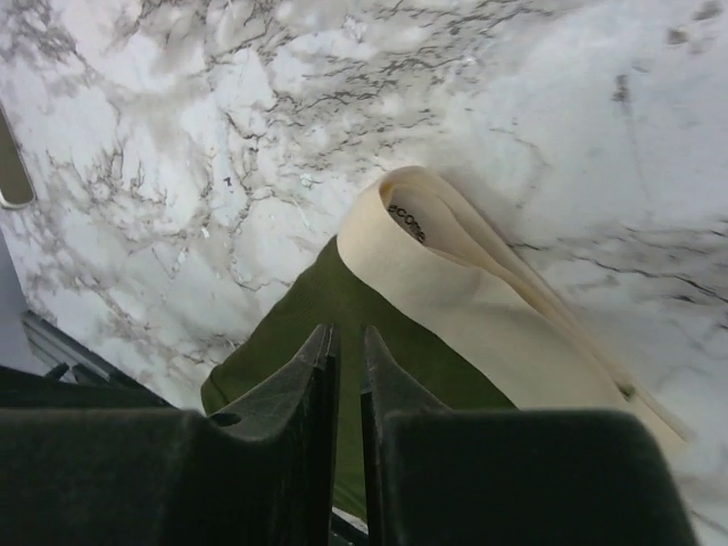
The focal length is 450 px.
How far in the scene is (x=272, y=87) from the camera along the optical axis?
0.205 meters

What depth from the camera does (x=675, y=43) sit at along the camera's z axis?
0.114 metres

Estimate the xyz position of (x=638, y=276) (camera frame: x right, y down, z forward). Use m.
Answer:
(0.084, 0.000, 0.137)

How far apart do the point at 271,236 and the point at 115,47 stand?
0.167 m

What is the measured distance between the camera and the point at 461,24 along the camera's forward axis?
0.477 feet

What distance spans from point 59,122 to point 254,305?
0.827 ft

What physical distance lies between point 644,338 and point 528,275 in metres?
0.041

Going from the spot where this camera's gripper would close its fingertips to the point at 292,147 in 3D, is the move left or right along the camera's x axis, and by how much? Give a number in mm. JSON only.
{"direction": "left", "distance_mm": 29}

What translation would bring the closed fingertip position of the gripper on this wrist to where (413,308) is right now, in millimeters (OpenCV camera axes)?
(23, -7, 20)

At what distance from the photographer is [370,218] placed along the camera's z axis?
15.5 centimetres

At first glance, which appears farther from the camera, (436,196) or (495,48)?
(436,196)

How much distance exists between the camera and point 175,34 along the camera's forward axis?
237 mm

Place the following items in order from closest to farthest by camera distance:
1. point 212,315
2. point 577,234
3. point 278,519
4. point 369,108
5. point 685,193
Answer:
point 278,519 → point 685,193 → point 577,234 → point 369,108 → point 212,315

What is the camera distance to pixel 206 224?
0.276 metres

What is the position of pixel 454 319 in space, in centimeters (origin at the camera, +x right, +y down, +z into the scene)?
(3.3, 1.6, 16.8)

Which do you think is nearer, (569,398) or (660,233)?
(660,233)

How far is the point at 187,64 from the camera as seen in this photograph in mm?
239

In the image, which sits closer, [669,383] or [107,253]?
[669,383]

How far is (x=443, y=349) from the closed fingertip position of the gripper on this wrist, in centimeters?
5.6

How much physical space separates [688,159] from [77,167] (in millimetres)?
418

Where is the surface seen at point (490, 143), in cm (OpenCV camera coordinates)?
(4.2, -4.5, 15.2)

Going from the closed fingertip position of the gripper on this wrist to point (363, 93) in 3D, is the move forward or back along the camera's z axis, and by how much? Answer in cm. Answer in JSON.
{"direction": "forward", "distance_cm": 2.8}

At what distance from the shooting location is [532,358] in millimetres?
158

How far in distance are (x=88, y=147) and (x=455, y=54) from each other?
0.316m

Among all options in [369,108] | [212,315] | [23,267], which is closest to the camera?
[369,108]

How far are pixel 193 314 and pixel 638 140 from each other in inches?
11.47

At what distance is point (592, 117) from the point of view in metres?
0.131
